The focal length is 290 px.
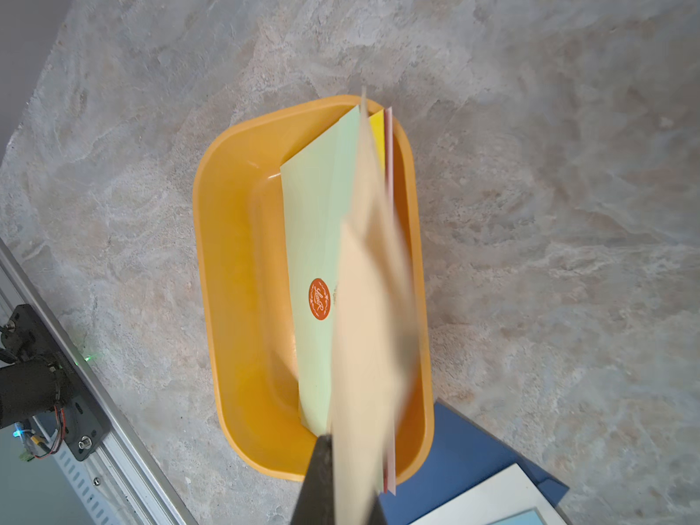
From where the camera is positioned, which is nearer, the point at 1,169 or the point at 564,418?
the point at 564,418

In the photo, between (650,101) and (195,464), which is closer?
(650,101)

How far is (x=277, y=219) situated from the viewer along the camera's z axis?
0.28m

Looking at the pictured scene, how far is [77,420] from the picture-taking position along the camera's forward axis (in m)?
0.35

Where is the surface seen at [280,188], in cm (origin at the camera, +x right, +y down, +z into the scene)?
(-6.6, -6.3, 27.5)

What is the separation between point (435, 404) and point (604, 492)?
0.13m

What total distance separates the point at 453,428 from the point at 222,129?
33.7cm

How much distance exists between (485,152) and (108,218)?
16.03 inches

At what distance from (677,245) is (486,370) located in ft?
0.48

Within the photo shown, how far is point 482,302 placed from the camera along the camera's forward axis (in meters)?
0.24

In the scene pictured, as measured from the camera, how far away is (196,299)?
1.013 feet

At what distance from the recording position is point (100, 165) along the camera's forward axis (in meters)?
0.34

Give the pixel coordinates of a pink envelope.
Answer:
(389,158)

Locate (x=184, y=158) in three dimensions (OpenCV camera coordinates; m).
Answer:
(-0.176, -0.102, 0.308)

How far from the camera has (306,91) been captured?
271 millimetres

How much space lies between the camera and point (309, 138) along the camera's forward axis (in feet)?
0.76

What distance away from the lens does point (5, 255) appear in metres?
0.39

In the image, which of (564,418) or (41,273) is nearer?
(564,418)
